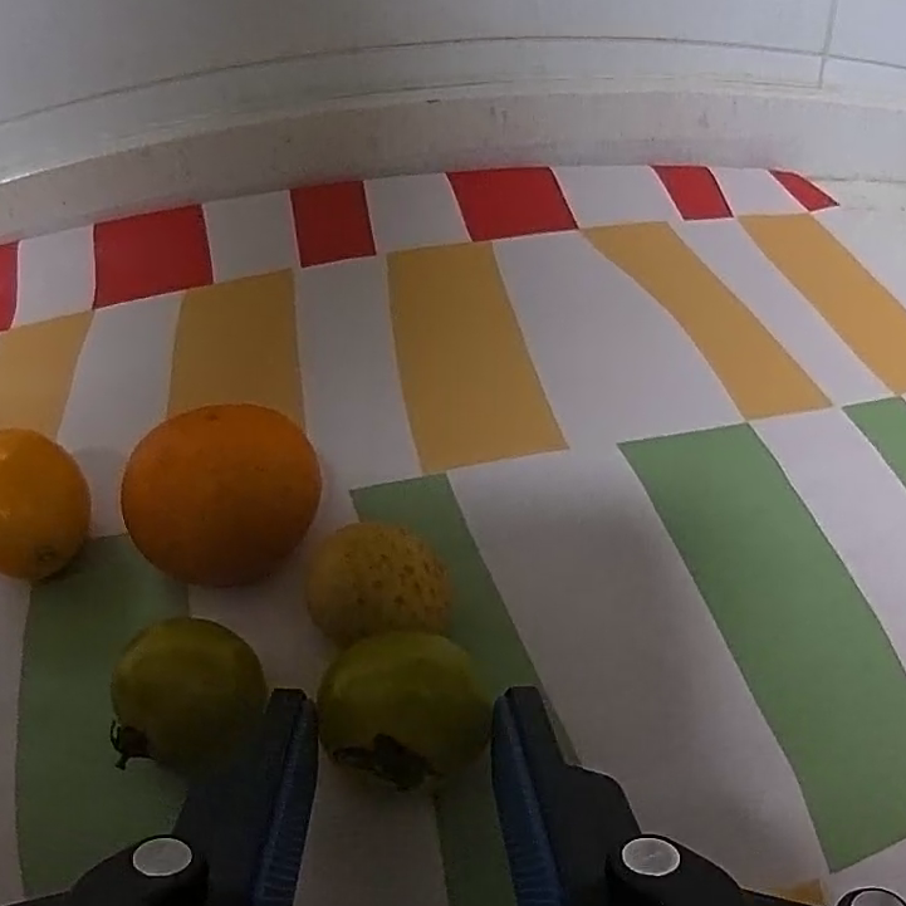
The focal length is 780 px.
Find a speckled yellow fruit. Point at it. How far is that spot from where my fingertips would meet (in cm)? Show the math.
Where the fingertips would meet: pixel (411, 715), depth ≈ 12.9 cm
Speckled yellow fruit: pixel (378, 582), depth ≈ 13.8 cm
Forward = object depth - fingertip depth = 13.8 - 12.9 = 0.9 cm
Right of the fingertips ≈ -0.6 cm
Down from the fingertips ≈ -2.2 cm
Total distance = √(forward² + right² + down²) = √(0.9² + (-0.6)² + (-2.2)²) = 2.5 cm
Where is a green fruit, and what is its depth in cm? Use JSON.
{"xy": [402, 705], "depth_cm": 11.8}
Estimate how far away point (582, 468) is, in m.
0.18
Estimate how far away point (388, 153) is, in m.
0.27
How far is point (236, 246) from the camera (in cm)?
25.9
